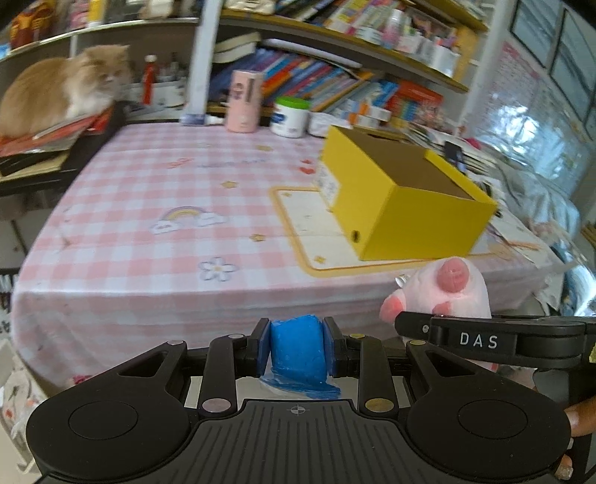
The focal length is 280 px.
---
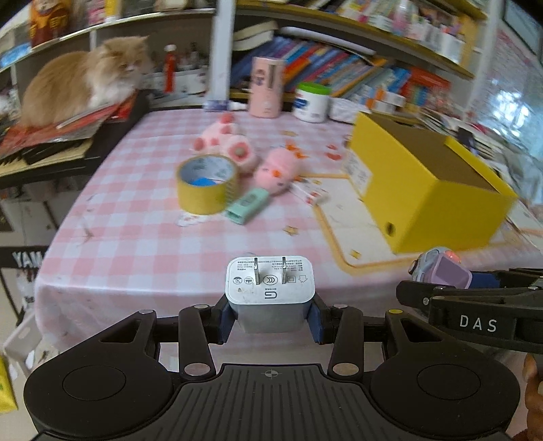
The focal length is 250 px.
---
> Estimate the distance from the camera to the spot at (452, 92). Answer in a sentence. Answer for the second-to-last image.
It's about 880 millimeters away.
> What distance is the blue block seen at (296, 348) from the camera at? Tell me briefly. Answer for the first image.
121 millimeters, roughly.
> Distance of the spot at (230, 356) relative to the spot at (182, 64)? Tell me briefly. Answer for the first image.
Best guess: 1015 millimeters.
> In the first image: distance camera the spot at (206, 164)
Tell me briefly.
Approximately 490 millimeters.
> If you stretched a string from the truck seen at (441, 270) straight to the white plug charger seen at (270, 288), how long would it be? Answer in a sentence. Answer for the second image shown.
They're about 125 millimeters apart.
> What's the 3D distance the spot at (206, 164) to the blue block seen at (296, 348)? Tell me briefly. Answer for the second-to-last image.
Roughly 462 millimeters in a straight line.
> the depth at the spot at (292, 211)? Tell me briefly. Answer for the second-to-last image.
Approximately 428 millimeters.
